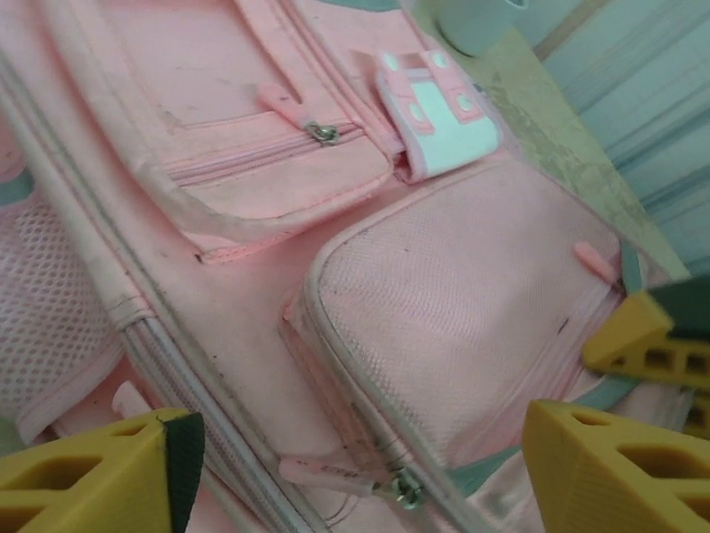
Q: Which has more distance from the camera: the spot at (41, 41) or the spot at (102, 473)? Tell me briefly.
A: The spot at (41, 41) is the more distant one.
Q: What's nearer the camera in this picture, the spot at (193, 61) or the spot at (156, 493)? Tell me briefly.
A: The spot at (156, 493), it seems.
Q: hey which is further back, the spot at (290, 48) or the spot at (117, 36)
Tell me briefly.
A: I'd go with the spot at (290, 48).
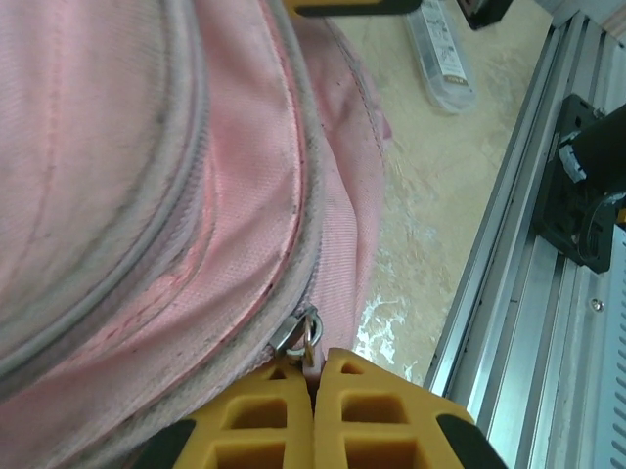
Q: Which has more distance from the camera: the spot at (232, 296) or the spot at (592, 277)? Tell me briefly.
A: The spot at (592, 277) is the more distant one.
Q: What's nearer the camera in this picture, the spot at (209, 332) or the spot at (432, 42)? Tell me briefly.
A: The spot at (209, 332), it seems.
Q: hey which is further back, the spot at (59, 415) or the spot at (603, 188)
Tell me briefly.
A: I'd go with the spot at (603, 188).
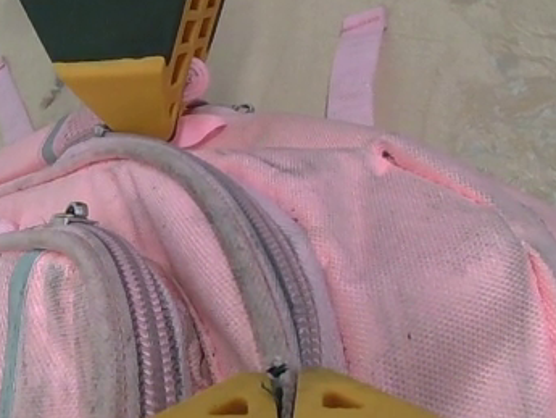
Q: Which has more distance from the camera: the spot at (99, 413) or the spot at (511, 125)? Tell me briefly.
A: The spot at (511, 125) is the more distant one.
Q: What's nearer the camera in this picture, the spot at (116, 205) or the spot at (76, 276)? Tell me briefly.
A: The spot at (76, 276), it seems.
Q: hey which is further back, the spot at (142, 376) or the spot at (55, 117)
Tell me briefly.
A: I'd go with the spot at (55, 117).
